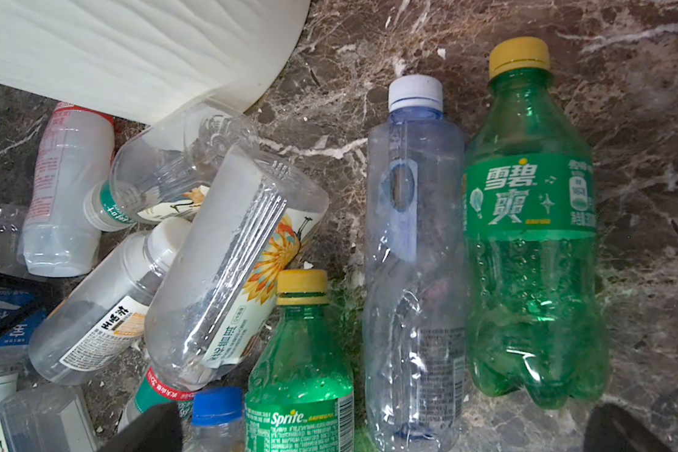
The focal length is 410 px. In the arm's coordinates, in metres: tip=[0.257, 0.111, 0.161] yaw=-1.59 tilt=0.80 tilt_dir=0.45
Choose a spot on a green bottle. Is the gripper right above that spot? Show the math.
Green bottle: at (537, 340)
Where the gripper would land: (477, 361)
Error right in the image ~ 0.027 m
Error up in the image ~ 0.010 m
Image right, in the arm's axes = (cos(yaw), sin(yaw)) = (cos(-1.59), sin(-1.59)) = (-0.019, -1.000)
Image up, in the arm's axes = (-sin(yaw), cos(yaw)) = (1.000, -0.019)
Move = error right * image right + error up * image up = 0.027 * (-0.019, -1.000) + 0.010 * (1.000, -0.019) = (0.009, -0.027) m
New position = tip + move = (0.257, 0.111) + (0.009, -0.027) = (0.266, 0.084) m
Distance to move = sqrt(0.009**2 + (-0.027)**2) = 0.028 m
Lined up (within 0.02 m)? 0.028 >= 0.02, so no
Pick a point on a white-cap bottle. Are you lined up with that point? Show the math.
White-cap bottle: at (91, 328)
Where the gripper would land: (477, 361)
Error right in the image ~ -0.272 m
Error up in the image ~ 0.003 m
Image right, in the arm's axes = (cos(yaw), sin(yaw)) = (cos(-1.59), sin(-1.59)) = (-0.019, -1.000)
Image up, in the arm's axes = (-sin(yaw), cos(yaw)) = (1.000, -0.019)
Move = error right * image right + error up * image up = -0.272 * (-0.019, -1.000) + 0.003 * (1.000, -0.019) = (0.008, 0.272) m
New position = tip + move = (0.257, 0.111) + (0.008, 0.272) = (0.265, 0.383) m
Distance to move = sqrt(0.008**2 + 0.272**2) = 0.272 m
Lined up (within 0.02 m)? 0.272 >= 0.02, so no
